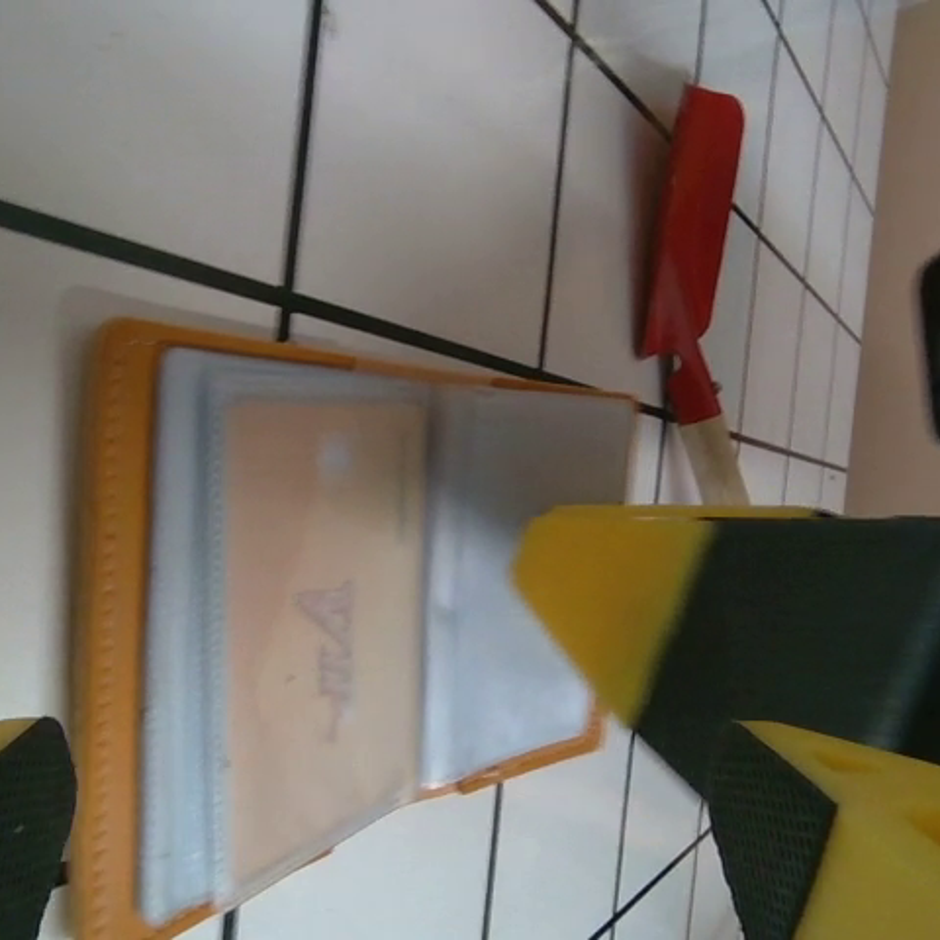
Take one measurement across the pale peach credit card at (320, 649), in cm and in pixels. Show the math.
Actual size: about 9.0 cm
Endpoints: (317, 848), (324, 401)
Apparent size = sqrt((324 - 317)^2 + (848 - 401)^2) = 447 px
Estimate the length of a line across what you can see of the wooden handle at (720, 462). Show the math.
Actual size: about 1.7 cm
Endpoints: (693, 472), (737, 457)
Apparent size = sqrt((737 - 693)^2 + (472 - 457)^2) = 46 px
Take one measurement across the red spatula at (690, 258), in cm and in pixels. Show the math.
Actual size: about 13.7 cm
Endpoints: (689, 87), (693, 474)
Apparent size = sqrt((693 - 689)^2 + (474 - 87)^2) = 387 px
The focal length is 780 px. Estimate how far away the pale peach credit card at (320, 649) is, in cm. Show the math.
Depth = focal length * actual size / apparent size = 780 * 9.0 / 447 = 15.7 cm
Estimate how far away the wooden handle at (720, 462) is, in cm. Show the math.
Depth = focal length * actual size / apparent size = 780 * 1.7 / 46 = 28.8 cm
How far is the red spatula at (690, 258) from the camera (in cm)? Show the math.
Depth = focal length * actual size / apparent size = 780 * 13.7 / 387 = 27.6 cm
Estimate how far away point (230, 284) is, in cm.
13.8
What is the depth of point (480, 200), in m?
0.195
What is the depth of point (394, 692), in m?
0.169
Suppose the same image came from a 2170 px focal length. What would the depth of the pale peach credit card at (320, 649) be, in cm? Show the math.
Depth = focal length * actual size / apparent size = 2170 * 9.0 / 447 = 43.7 cm
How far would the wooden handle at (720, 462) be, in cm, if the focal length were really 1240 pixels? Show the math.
Depth = focal length * actual size / apparent size = 1240 * 1.7 / 46 = 45.8 cm
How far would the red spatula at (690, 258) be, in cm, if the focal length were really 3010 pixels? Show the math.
Depth = focal length * actual size / apparent size = 3010 * 13.7 / 387 = 106.6 cm
